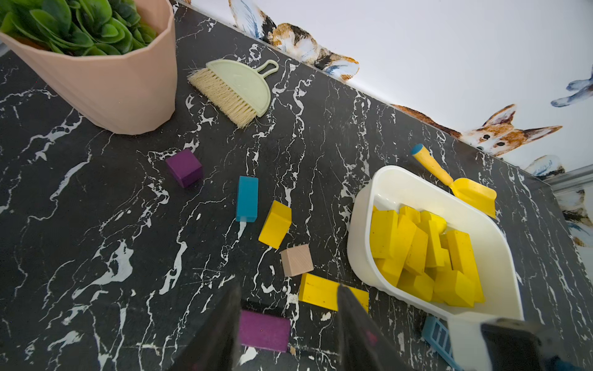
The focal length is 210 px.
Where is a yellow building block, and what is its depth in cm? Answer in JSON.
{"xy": [279, 219], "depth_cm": 25.9}
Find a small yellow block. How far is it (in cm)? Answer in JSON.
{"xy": [454, 286], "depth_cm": 26.3}
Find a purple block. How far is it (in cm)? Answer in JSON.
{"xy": [264, 331], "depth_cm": 21.9}
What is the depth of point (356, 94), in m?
0.445
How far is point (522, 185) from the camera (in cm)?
50.5
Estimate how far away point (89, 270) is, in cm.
20.8
